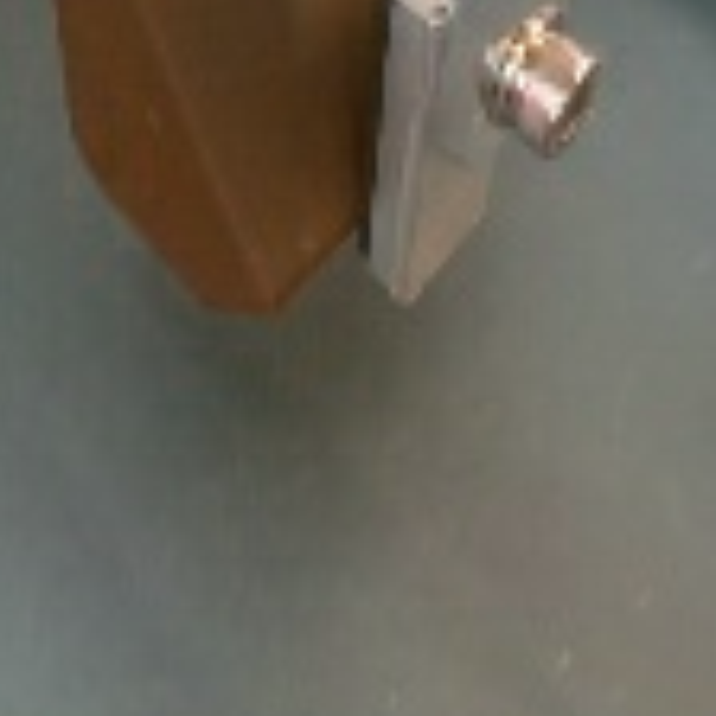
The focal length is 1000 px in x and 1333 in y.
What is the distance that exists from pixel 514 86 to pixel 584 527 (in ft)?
0.248

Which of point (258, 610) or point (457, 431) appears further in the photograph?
point (457, 431)

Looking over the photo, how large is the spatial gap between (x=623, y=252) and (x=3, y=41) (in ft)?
0.412

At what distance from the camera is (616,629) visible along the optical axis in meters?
0.161

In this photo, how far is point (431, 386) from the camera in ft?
0.572

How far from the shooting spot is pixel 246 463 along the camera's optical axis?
0.530ft

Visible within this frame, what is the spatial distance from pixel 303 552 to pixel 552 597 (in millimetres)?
39

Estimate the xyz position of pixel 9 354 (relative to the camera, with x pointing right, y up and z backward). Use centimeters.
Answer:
(-5.8, 0.0, -16.2)

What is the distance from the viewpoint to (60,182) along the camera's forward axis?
0.180m

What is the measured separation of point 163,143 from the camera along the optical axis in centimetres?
12.0

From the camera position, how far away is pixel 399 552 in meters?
0.159

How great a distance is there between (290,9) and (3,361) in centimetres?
7.4

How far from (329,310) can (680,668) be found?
0.232 ft

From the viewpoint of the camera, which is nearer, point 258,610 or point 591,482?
point 258,610

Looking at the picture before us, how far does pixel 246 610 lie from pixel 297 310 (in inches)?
1.72

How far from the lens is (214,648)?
14.7 cm

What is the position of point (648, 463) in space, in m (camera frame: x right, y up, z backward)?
(0.049, -0.013, -0.176)

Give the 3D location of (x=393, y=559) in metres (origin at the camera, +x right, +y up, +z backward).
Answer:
(0.005, -0.024, -0.159)

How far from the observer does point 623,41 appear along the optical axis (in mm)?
223

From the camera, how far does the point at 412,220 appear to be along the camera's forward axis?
0.120m

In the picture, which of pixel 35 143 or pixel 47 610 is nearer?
pixel 47 610
